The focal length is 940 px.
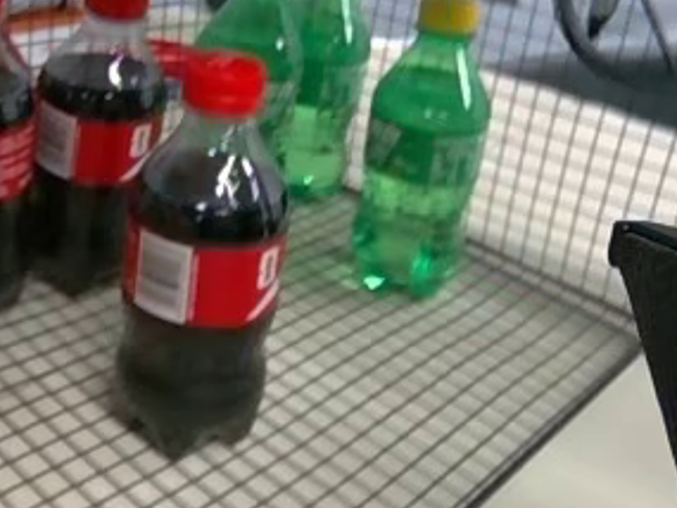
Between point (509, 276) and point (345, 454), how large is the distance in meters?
0.19

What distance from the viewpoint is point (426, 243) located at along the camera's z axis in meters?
0.48

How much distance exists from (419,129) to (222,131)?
0.502ft

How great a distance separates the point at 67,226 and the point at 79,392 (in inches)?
3.12

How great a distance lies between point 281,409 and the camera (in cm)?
40.2

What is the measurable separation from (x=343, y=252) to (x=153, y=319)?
0.680 feet

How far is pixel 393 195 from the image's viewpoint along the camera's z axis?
46.5cm

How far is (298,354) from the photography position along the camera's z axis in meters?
0.44

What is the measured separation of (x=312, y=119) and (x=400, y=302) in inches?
4.73

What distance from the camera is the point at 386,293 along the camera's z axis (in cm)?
49.4

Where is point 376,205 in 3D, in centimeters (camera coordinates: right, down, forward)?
(1.8, -2.5, 47.5)

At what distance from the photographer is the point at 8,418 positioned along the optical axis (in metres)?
0.36

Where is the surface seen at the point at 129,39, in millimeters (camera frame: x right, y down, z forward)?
(-90, -93, 392)

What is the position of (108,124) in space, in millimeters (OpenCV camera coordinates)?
(-99, -55, 391)

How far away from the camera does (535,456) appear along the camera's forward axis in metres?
0.41

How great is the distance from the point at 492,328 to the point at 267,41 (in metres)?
0.19

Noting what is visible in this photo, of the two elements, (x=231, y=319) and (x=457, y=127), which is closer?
(x=231, y=319)

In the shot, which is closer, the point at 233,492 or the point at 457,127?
the point at 233,492

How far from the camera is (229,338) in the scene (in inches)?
13.28

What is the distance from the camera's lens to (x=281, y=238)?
1.109ft

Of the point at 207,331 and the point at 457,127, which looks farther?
the point at 457,127
